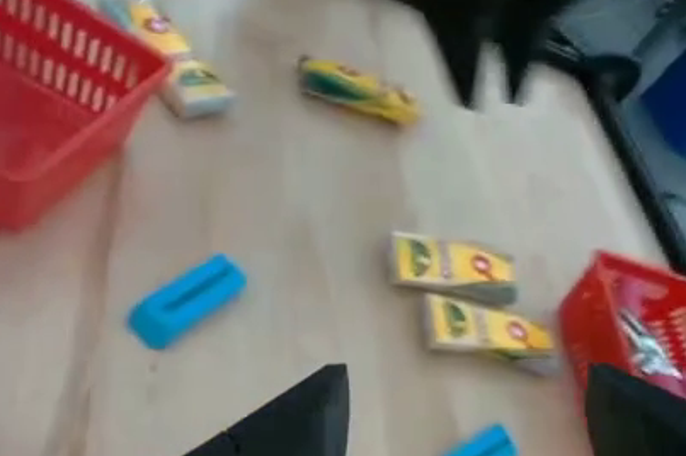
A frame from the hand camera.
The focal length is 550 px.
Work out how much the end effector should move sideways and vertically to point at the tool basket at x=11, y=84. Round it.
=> 9 in left, 2 in up
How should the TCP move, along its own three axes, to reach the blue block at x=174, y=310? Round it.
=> 5 in left, 2 in down, 6 in forward
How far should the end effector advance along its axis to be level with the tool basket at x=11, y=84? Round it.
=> 9 in
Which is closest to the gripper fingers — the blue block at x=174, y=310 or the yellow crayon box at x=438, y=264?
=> The blue block
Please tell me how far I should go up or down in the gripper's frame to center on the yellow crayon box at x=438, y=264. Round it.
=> 2 in down
